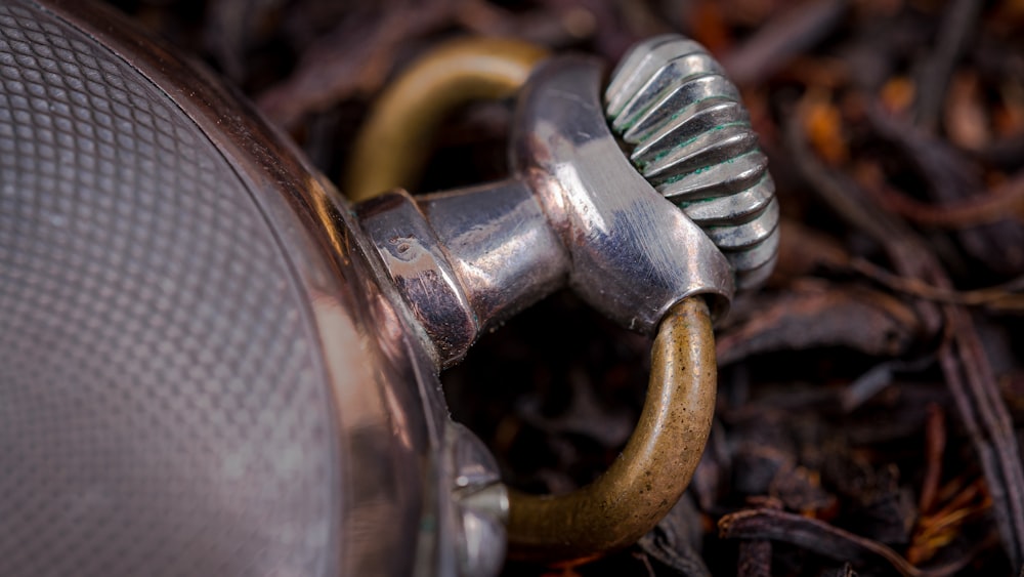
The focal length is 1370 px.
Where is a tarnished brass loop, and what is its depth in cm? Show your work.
Pixel: (670, 355)
Edges: (420, 64), (657, 519)
Apparent span = sqrt((657 - 420)^2 + (519 - 64)^2) = 513 px
Actual span: about 1.7 cm
Depth = focal length * actual span / apparent span = 1370 * 1.7 / 513 = 4.5 cm
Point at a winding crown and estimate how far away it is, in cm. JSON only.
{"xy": [698, 148], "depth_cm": 4.6}
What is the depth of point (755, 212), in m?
0.05
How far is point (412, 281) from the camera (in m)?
0.05
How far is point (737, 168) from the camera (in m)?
0.05
